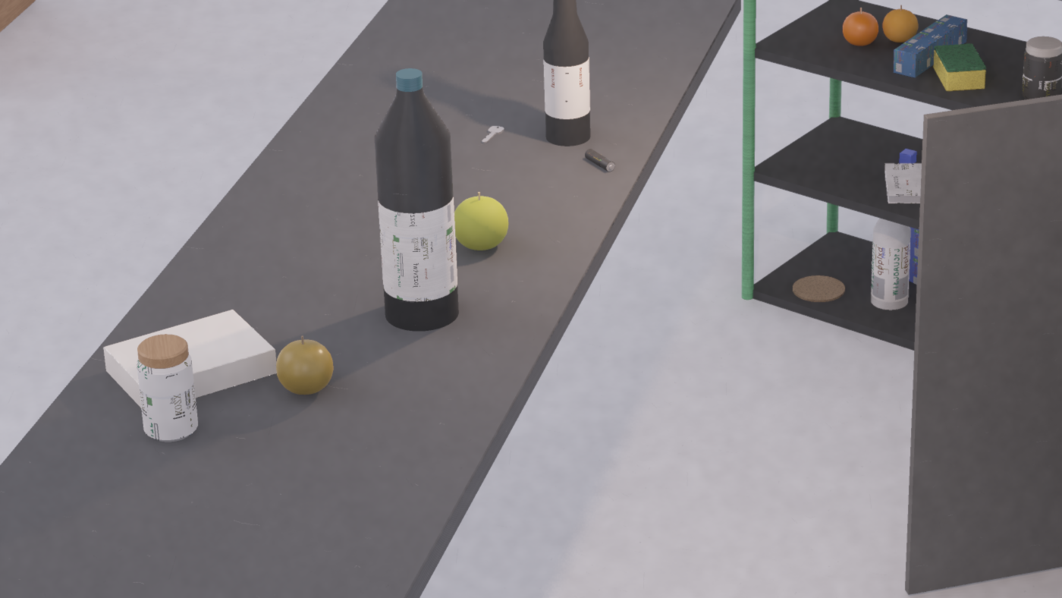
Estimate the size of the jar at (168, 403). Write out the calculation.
Actual size ~ 11.8 cm
Edge pixels: (161, 335), (172, 441)
Size in the image = sqrt((172 - 161)**2 + (441 - 335)**2) = 107 px
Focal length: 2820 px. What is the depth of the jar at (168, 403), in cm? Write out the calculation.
Depth = focal length * actual size / size in the image = 2820 * 11.8 / 107 = 311.0 cm
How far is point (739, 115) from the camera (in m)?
5.698
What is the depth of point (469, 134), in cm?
379.8
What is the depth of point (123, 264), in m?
5.202
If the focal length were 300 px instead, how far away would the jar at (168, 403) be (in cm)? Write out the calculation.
Depth = focal length * actual size / size in the image = 300 * 11.8 / 107 = 33.1 cm
